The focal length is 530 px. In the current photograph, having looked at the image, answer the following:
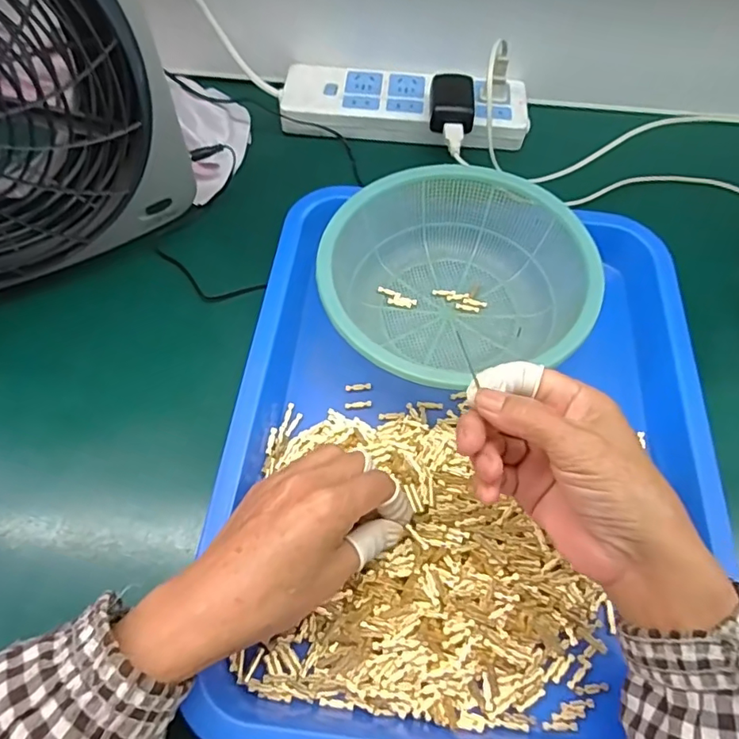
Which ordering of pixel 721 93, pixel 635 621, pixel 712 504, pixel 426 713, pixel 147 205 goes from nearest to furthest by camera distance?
pixel 635 621 → pixel 426 713 → pixel 712 504 → pixel 147 205 → pixel 721 93

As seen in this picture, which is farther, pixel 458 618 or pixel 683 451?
pixel 683 451

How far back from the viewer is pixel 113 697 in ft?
0.725

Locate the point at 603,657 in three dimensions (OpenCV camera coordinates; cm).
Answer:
(13.1, 16.2, 29.9)

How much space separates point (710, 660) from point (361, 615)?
16.6 cm

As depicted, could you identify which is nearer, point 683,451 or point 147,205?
point 683,451

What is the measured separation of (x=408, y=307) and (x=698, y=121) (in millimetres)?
409

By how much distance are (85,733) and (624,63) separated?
94.4 centimetres

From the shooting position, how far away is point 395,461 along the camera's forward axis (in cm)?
34.5

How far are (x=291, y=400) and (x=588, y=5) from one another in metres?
0.757

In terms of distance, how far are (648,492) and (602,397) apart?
50 mm

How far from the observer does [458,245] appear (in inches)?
17.40

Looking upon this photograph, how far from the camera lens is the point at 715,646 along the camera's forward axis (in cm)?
21.8

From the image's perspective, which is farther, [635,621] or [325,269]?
[325,269]

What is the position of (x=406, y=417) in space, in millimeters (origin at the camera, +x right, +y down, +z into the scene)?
(26, 33, 368)

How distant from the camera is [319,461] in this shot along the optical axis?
0.298m

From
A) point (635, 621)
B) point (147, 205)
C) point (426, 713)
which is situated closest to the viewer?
point (635, 621)

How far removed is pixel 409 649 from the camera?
11.49 inches

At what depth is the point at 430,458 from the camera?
34.5 cm

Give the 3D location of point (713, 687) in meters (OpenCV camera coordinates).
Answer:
(0.140, 0.130, 0.217)

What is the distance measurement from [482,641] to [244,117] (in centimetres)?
49.5

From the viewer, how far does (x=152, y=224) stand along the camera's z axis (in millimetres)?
448

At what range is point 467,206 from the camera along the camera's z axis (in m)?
0.427
